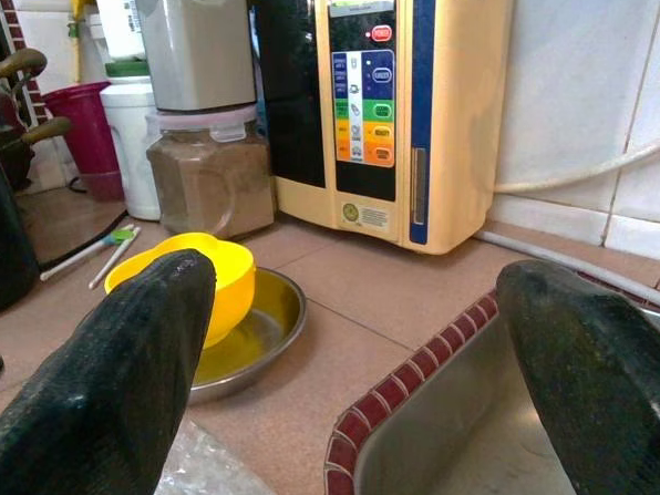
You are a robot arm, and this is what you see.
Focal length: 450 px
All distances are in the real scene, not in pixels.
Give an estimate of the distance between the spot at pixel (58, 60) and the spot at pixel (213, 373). Roughly 26.8 inches in a straight line.
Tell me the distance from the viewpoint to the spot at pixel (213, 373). 12.0 inches or so.
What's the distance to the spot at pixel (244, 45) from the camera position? It's roughly 18.8 inches from the lens.
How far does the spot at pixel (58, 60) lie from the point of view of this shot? I'd say 28.4 inches.
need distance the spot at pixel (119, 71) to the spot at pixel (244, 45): That's roughly 6.7 inches.
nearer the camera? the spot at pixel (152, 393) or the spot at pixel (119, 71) Going with the spot at pixel (152, 393).
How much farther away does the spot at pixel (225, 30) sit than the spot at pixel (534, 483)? Approximately 2.7 inches.
